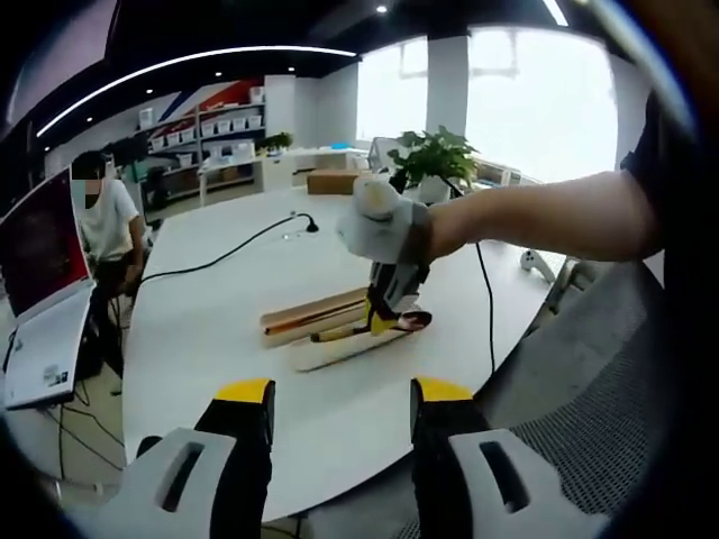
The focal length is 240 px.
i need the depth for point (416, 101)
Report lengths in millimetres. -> 2630 millimetres
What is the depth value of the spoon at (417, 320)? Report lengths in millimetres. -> 349 millimetres
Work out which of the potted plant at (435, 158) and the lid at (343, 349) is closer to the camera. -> The lid
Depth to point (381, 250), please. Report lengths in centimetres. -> 21.3 centimetres
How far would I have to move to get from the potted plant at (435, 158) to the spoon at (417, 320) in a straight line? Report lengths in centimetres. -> 83.8 centimetres
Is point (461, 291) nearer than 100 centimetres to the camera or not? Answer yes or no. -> Yes
